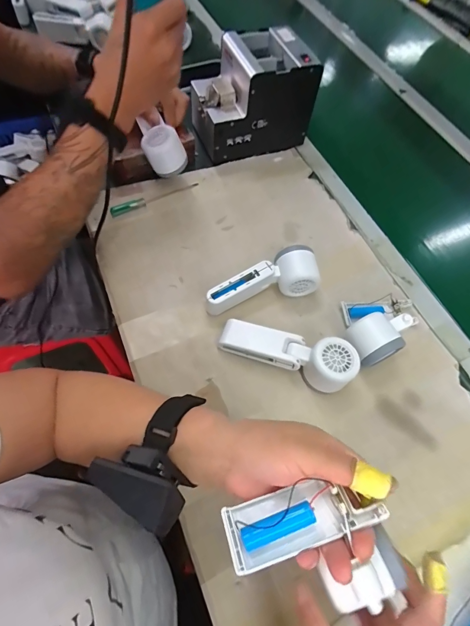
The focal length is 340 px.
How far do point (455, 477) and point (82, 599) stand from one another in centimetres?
38.5

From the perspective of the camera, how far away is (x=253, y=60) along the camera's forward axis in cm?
52.7

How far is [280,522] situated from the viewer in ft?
0.741

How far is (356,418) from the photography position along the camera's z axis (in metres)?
0.412

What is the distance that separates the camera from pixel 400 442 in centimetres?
39.9

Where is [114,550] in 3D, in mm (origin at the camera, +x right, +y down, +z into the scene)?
(-133, 261, 373)

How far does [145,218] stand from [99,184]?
12.3 centimetres

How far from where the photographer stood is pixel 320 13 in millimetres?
1134

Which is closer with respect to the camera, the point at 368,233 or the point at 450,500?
the point at 450,500

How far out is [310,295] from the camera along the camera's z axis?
0.487 metres

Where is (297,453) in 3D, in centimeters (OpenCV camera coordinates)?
(4.3, 9.7, 23.3)

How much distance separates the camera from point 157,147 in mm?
489

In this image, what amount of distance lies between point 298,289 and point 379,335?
0.393 feet

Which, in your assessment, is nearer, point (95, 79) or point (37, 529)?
point (37, 529)

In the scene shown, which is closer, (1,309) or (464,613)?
(464,613)

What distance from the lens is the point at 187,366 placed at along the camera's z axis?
1.377 ft

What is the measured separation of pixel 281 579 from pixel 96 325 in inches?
20.02

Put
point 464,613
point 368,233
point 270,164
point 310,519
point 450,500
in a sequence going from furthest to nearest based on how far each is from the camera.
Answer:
point 270,164 → point 368,233 → point 450,500 → point 464,613 → point 310,519

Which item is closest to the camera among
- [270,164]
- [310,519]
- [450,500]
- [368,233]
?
[310,519]

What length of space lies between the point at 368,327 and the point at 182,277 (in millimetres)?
256

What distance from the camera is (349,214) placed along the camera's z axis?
0.563 m

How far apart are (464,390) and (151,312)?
42.1cm

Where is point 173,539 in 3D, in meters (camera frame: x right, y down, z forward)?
(-0.080, 0.296, 0.443)
